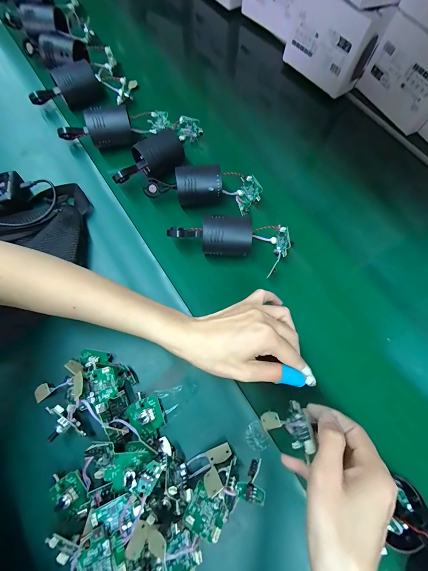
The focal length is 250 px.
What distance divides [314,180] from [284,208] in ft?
0.346

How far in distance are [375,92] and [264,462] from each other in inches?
25.63

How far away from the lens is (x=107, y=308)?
0.749 feet

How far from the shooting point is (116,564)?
0.214 meters

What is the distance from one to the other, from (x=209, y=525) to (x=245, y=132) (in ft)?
2.904

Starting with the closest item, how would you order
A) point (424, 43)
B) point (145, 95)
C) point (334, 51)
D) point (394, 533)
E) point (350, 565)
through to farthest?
point (350, 565) < point (394, 533) < point (424, 43) < point (334, 51) < point (145, 95)

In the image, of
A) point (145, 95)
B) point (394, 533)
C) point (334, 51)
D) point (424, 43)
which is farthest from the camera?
point (145, 95)

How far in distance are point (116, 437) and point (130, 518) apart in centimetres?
7.0

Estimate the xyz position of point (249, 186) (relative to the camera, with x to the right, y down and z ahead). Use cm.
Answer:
(5.6, -15.5, 39.3)

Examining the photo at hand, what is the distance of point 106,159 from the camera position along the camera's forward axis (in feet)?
1.459

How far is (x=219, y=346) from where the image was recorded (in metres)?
0.228

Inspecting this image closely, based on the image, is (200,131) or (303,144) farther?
(303,144)

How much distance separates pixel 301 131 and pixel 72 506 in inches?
31.65

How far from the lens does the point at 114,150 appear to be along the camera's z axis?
43.0cm

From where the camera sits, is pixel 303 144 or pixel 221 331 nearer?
pixel 221 331

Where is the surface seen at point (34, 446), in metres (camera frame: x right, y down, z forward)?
(-0.203, 0.182, 0.282)

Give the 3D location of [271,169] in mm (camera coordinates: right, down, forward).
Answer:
(168, -339, 731)

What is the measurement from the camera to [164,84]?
1.002 meters

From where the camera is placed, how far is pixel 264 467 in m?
0.277

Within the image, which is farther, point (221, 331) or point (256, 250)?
point (256, 250)

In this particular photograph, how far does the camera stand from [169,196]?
39.2 centimetres

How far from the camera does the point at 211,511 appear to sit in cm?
23.7

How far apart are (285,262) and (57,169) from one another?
640 millimetres
